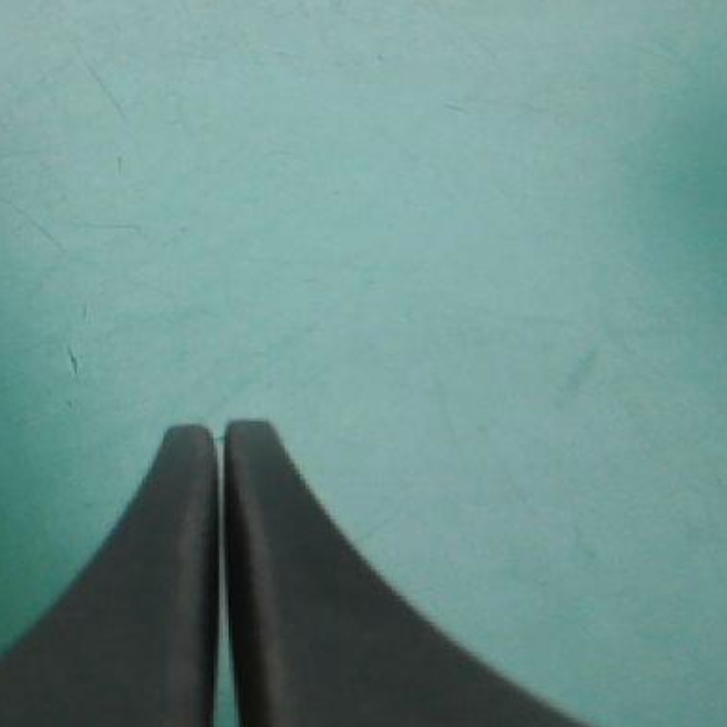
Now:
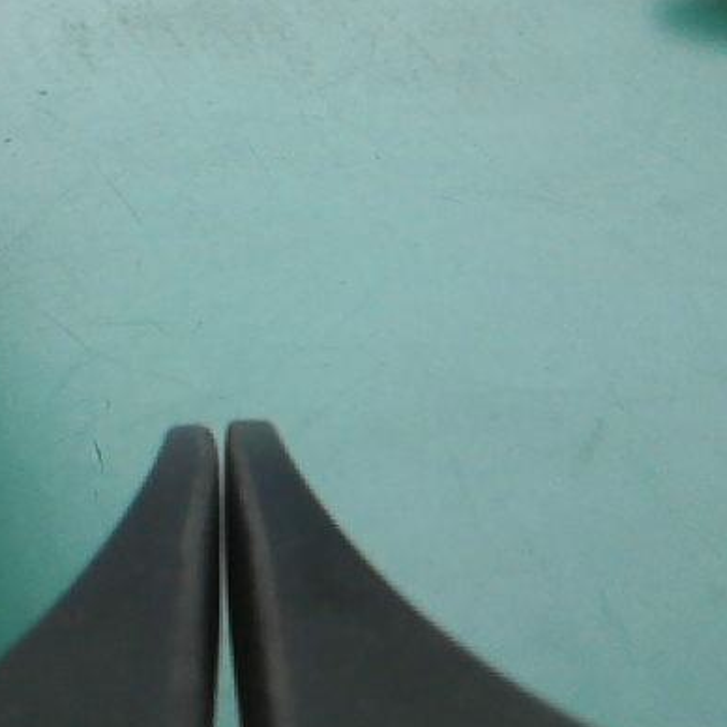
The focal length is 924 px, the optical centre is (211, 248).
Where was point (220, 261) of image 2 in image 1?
[207, 163]
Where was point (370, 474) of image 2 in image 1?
[352, 396]
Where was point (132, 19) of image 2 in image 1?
out of view
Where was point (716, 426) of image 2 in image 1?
[708, 361]
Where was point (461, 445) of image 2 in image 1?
[447, 369]
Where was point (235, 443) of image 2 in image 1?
on the gripper
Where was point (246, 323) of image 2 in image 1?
[232, 231]
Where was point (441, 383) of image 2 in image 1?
[431, 304]
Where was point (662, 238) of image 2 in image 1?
[671, 161]
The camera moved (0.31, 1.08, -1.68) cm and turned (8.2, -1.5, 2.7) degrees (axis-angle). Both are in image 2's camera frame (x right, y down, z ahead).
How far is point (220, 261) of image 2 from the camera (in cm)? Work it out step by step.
Same point in image 1: (207, 163)
Lens distortion: small
Corrected for the turn = (207, 163) rotated by (-8.2, 1.5, -2.7) degrees = (230, 295)
Disparity in y = 295 - 261 = 34 px
Pixels from centre = 295 - 248 = 47 px
Depth = (focal length · move down - pixels from centre · move ahead) / disparity = (924 · 1.08 - 47 · (-1.68)) / 34 = (997.92 - (-78.96)) / 34 = 1076.88 / 34 = 31.7 cm
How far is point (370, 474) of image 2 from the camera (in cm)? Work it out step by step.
Same point in image 1: (352, 396)
Lens distortion: small
Corrected for the turn = (352, 396) rotated by (-8.2, 1.5, -2.7) degrees = (392, 529)
Disparity in y = 529 - 474 = 55 px
Pixels from centre = 529 - 248 = 281 px
Depth = (focal length · move down - pixels from centre · move ahead) / disparity = (924 · 1.08 - 281 · (-1.68)) / 55 = (997.92 - (-472.08)) / 55 = 1470 / 55 = 26.7 cm
